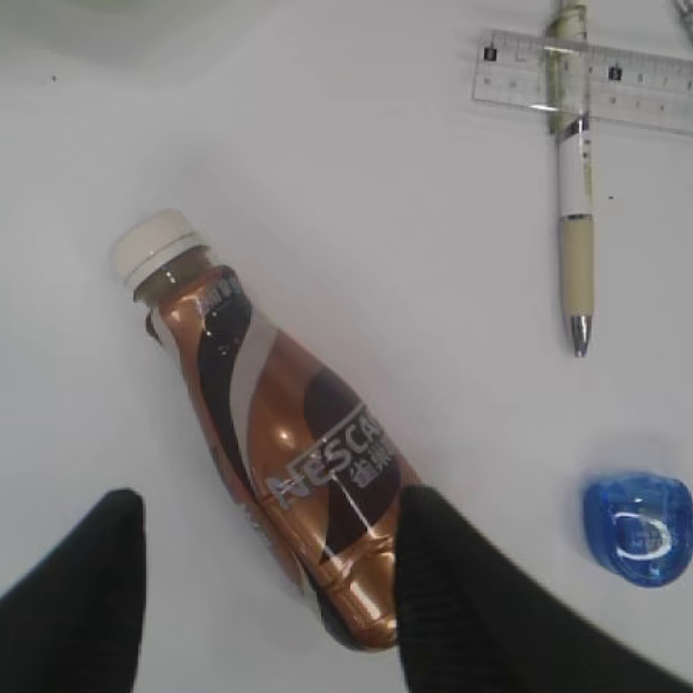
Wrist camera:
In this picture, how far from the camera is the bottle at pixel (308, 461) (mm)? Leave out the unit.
242
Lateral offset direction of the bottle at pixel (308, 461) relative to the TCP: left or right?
right
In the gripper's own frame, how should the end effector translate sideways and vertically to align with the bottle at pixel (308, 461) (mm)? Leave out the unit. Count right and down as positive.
[14, 50]
